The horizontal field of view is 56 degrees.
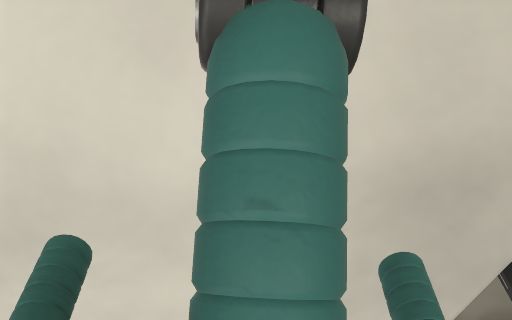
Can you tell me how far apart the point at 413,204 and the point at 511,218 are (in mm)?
56

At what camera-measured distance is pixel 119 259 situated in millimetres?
258

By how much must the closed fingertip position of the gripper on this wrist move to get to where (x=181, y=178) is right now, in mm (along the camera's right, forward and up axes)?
(-32, 96, -3)

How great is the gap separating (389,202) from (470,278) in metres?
0.09

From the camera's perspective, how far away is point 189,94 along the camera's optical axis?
0.20 metres

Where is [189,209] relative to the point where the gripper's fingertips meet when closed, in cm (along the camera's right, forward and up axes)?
(-3.0, 10.8, -1.9)

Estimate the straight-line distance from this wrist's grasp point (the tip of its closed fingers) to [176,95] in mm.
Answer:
82

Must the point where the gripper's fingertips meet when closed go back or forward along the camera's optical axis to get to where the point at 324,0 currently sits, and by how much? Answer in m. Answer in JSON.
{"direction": "back", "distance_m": 0.086}

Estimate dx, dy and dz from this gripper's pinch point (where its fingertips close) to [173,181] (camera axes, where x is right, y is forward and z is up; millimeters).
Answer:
(-36, 97, -4)

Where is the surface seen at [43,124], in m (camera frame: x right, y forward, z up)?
(-0.090, 0.205, 0.015)

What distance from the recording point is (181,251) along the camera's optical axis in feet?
0.84

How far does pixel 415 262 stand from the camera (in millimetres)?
142

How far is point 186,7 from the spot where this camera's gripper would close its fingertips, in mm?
81

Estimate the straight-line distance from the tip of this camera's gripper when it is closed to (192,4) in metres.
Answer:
0.08

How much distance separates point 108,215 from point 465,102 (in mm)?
174

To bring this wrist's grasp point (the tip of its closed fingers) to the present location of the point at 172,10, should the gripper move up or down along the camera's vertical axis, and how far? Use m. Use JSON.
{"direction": "up", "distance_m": 0.061}

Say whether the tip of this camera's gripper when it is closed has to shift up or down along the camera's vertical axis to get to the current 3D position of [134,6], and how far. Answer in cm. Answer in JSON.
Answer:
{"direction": "up", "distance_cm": 6.2}

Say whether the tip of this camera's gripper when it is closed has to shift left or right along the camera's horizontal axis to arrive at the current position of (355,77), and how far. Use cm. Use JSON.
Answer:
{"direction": "right", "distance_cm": 4.4}

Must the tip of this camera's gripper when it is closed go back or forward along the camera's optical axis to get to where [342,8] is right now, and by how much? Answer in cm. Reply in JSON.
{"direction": "back", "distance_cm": 8.6}

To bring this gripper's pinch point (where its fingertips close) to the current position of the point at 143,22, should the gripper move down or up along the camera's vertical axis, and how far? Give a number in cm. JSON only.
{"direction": "up", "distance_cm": 5.7}
